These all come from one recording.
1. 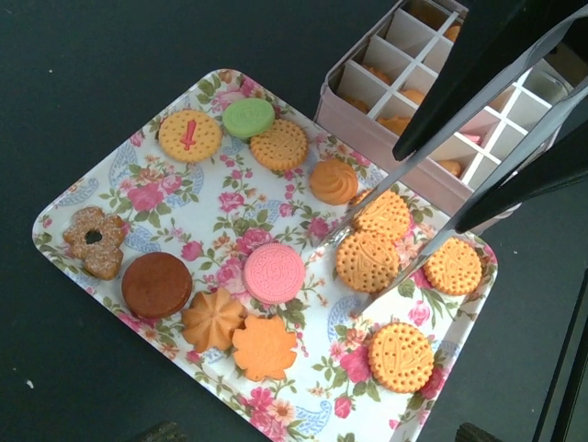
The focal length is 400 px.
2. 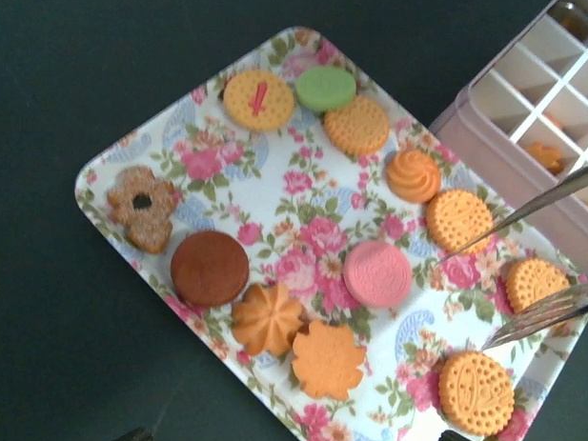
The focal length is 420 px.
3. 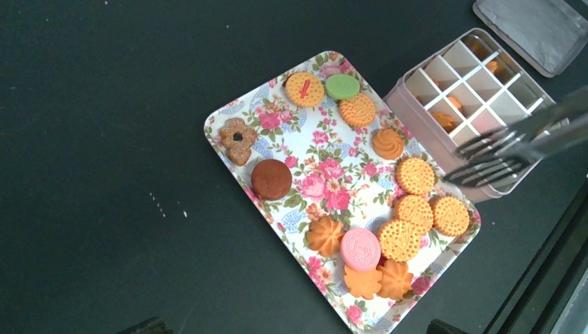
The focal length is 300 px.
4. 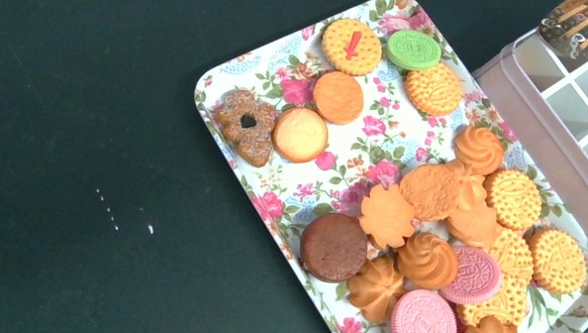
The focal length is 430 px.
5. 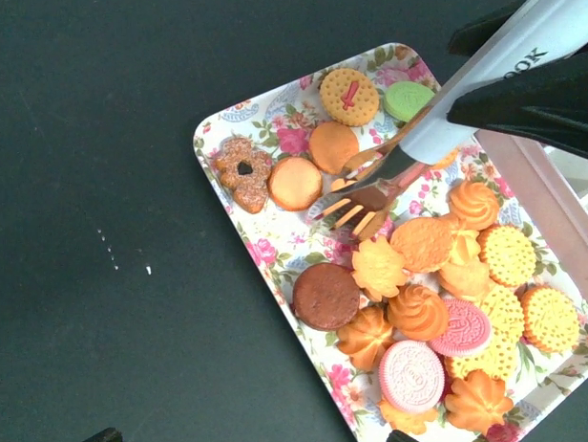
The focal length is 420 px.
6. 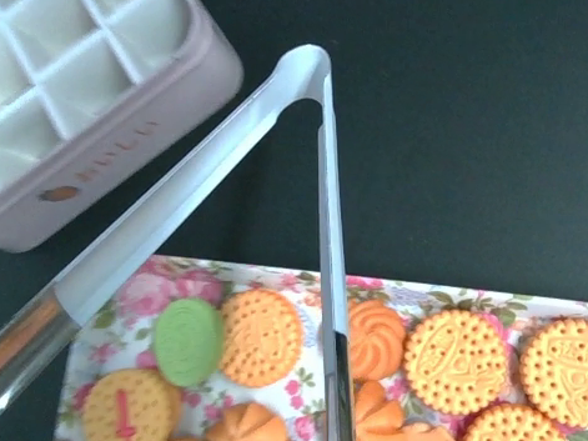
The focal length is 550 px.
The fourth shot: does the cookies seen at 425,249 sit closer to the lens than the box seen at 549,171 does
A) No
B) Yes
B
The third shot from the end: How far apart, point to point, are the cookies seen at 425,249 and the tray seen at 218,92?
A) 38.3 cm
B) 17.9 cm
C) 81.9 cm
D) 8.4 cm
B
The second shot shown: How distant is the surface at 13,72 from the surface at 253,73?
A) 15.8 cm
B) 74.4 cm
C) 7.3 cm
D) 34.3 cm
A
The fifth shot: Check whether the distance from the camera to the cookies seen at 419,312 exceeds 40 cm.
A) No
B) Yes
A
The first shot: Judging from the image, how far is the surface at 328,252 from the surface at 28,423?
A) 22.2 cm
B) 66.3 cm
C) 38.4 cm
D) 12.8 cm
A
